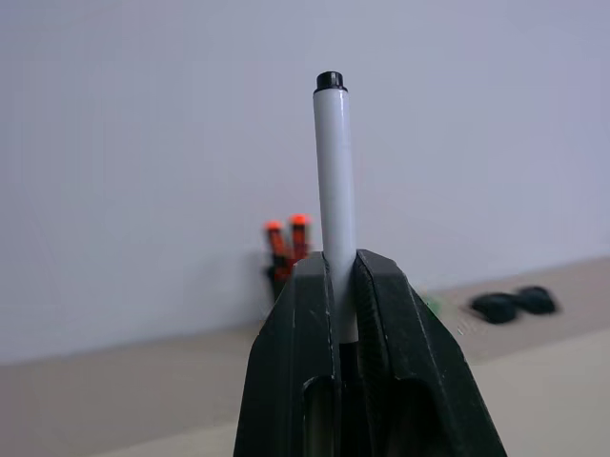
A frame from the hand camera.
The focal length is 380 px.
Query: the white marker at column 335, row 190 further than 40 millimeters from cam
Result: yes
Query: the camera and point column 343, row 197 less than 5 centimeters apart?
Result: no
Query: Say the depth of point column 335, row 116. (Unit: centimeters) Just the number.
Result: 9.3
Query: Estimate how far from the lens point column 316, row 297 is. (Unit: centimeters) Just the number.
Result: 7.3
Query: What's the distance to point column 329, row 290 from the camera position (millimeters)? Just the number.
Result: 78
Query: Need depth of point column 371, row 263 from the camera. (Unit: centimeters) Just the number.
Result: 8.5
